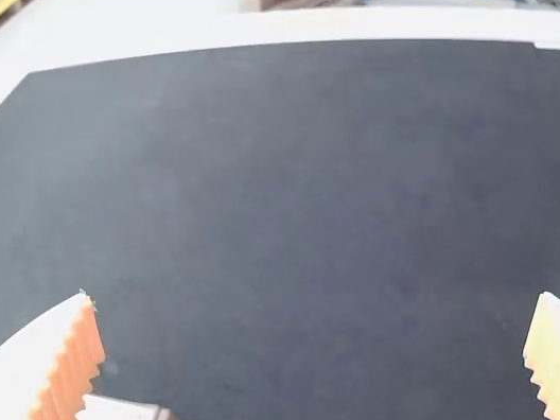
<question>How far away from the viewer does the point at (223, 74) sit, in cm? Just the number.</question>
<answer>86</answer>
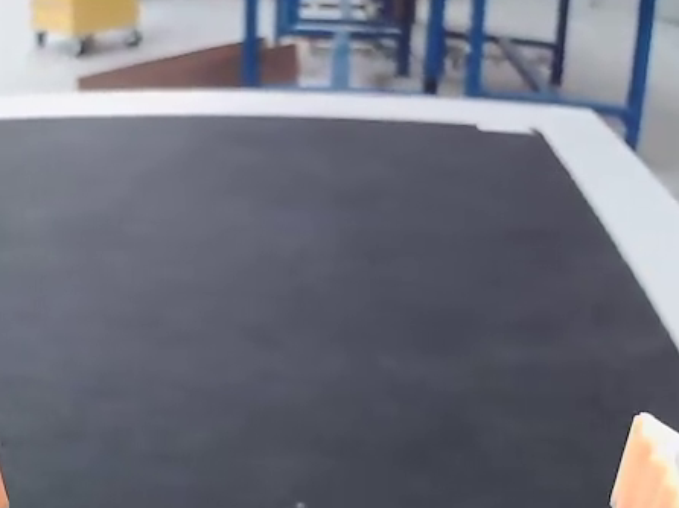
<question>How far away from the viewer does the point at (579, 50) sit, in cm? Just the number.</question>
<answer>511</answer>
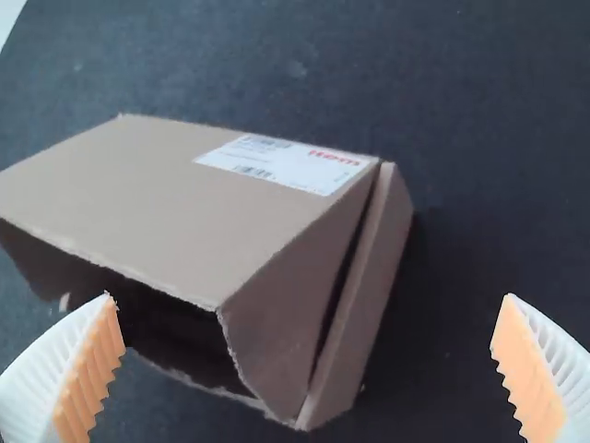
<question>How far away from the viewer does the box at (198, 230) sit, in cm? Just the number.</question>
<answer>17</answer>
